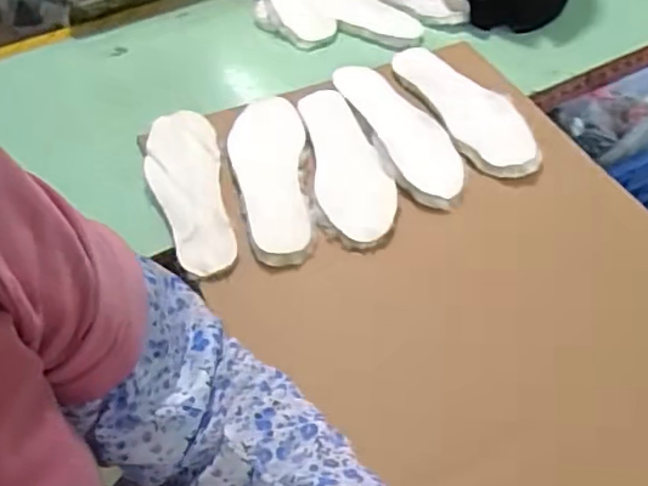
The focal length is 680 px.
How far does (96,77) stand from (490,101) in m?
0.594

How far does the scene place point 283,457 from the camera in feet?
1.033

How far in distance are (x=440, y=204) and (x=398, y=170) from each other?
6.8 centimetres

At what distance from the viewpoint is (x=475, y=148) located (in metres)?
0.848

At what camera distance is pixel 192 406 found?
1.080ft

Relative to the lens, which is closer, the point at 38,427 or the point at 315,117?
the point at 38,427

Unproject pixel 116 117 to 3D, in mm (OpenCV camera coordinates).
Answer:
(-318, -193, 1056)

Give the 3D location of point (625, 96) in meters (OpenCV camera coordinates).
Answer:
(0.662, -0.322, 1.483)

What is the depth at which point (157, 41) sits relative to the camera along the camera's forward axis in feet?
3.526

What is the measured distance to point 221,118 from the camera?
3.083 ft

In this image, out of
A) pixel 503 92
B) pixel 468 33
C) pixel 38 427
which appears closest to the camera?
pixel 38 427

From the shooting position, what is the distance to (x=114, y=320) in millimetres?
288

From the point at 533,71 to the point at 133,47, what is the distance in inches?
24.06

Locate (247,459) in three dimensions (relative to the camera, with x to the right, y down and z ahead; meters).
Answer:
(-0.035, 0.100, 0.317)

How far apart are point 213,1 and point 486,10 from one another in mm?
429

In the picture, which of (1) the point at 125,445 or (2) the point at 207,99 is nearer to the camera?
(1) the point at 125,445

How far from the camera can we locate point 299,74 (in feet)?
3.366

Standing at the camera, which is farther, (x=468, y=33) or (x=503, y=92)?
(x=468, y=33)

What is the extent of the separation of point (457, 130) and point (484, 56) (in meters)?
0.197

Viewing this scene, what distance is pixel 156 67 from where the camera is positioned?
42.03 inches

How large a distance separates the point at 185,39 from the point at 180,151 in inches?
12.11

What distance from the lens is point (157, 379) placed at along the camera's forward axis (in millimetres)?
326

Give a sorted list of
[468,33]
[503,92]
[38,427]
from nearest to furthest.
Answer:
[38,427]
[503,92]
[468,33]
